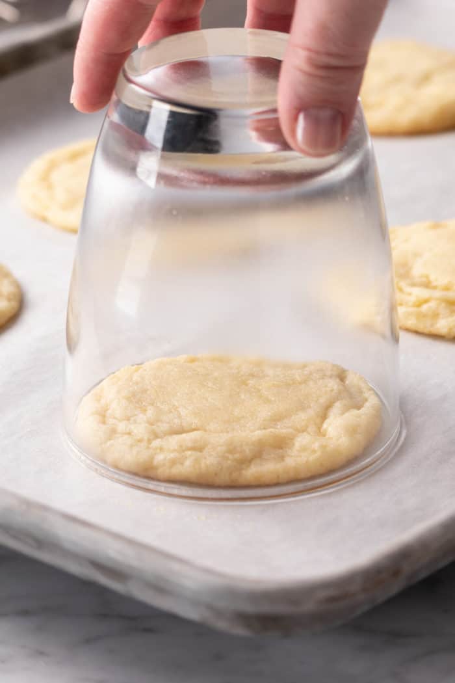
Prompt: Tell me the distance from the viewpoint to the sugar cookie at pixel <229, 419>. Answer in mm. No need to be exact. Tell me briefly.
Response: Roughly 413mm.

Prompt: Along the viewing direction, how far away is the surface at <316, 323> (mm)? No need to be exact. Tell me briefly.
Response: Depth: 438mm.

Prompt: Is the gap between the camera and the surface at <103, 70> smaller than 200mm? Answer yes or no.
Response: no

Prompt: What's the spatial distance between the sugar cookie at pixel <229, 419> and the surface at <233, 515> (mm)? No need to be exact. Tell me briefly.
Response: About 29mm.

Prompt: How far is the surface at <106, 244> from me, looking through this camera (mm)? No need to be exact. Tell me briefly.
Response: Maybe 425mm.

